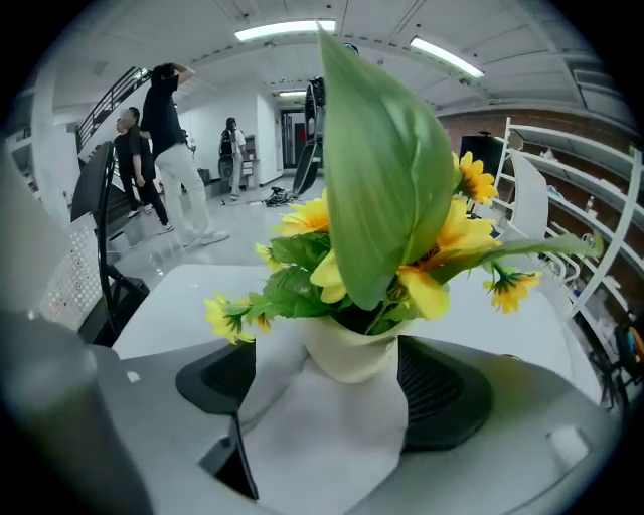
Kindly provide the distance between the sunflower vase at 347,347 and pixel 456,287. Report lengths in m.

Close to 0.274 m.

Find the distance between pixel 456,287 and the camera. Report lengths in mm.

The camera is 236 mm from pixel 456,287.

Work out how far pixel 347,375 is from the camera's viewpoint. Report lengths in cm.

Estimated at 12.2 cm.

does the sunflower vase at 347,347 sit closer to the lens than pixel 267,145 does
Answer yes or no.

yes

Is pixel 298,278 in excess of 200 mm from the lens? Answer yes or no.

no

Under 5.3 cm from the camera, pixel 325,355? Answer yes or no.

no

